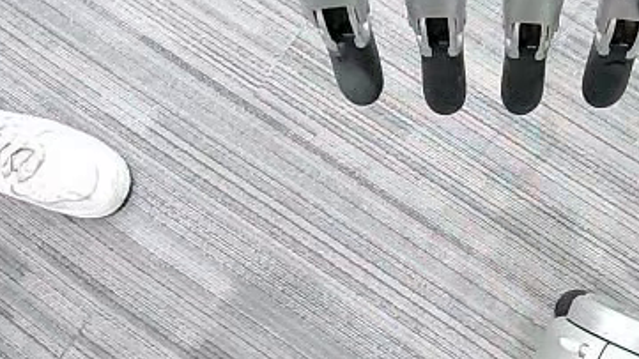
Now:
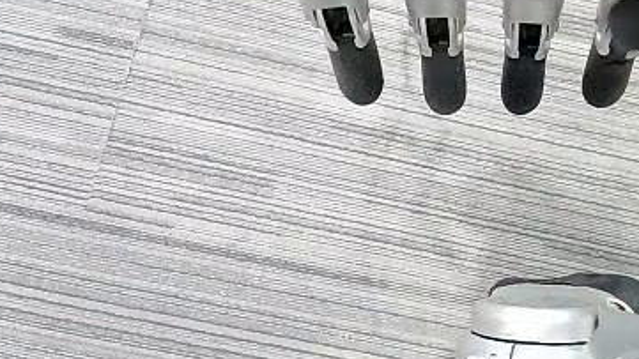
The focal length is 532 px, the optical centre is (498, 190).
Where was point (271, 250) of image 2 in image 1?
[388, 185]
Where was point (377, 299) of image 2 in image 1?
[460, 262]
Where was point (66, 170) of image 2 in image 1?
[249, 57]
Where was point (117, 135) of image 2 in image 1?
[299, 41]
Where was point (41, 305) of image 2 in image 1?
[190, 160]
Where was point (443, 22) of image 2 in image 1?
on the gripper
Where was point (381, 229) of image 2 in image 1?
[486, 201]
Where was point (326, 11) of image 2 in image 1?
on the gripper
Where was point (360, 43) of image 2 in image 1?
on the gripper
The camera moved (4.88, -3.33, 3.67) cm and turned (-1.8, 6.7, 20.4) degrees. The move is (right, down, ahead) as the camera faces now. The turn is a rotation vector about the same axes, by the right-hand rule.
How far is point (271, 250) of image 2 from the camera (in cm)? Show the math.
Same point in image 1: (388, 185)
Lens distortion: small
With the camera's turn undone = (388, 185) rotated by (1.8, -6.7, -20.4) degrees = (325, 219)
Parallax in x = 325 - 271 = 54 px
Pixels from centre = 325 - 498 = -173 px
Depth = (focal length * move right - pixels from centre * move ahead) / parallax = (532 * 4.88 - (-173) * 3.67) / 54 = (2596.16 - (-634.91)) / 54 = 3231.07 / 54 = 59.8 cm
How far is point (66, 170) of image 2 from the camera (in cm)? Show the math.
Same point in image 1: (249, 57)
Lens distortion: small
With the camera's turn undone = (249, 57) rotated by (1.8, -6.7, -20.4) degrees = (131, 144)
Parallax in x = 131 - 66 = 65 px
Pixels from centre = 131 - 498 = -367 px
Depth = (focal length * move right - pixels from centre * move ahead) / parallax = (532 * 4.88 - (-367) * 3.67) / 65 = (2596.16 - (-1346.89)) / 65 = 3943.05 / 65 = 60.7 cm
